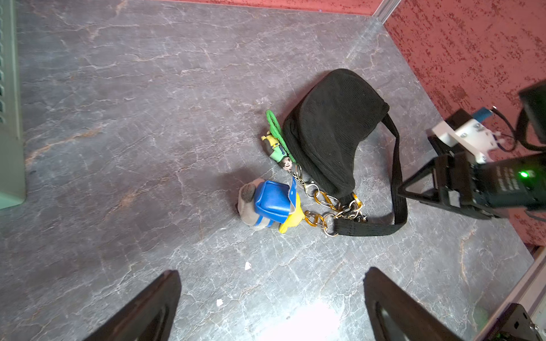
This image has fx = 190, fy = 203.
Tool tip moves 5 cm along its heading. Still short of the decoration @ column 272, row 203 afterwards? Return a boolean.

true

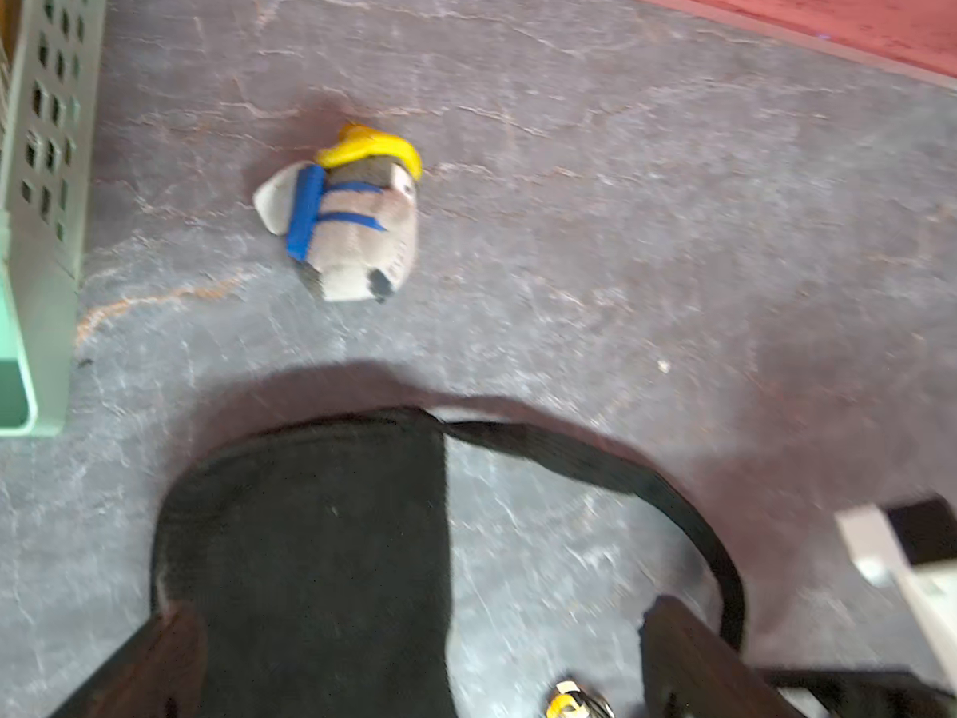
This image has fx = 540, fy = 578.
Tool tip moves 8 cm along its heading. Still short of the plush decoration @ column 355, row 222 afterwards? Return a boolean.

true

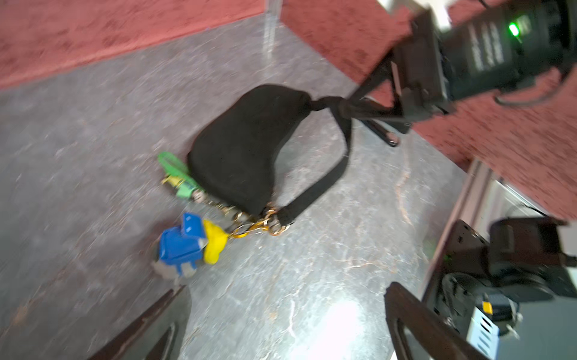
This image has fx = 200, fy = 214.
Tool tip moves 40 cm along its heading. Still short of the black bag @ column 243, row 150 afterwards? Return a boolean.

false

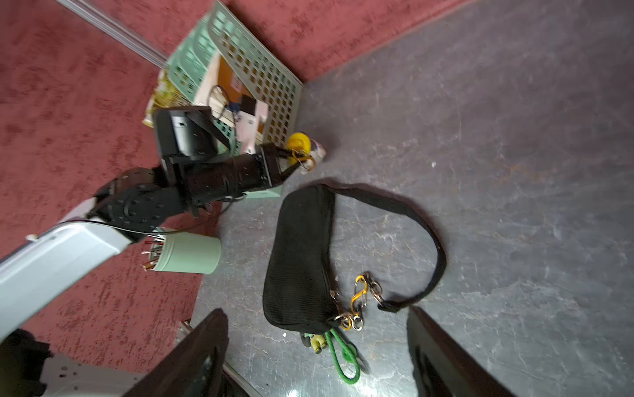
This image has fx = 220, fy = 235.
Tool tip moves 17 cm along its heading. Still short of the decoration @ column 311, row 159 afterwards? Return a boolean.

true

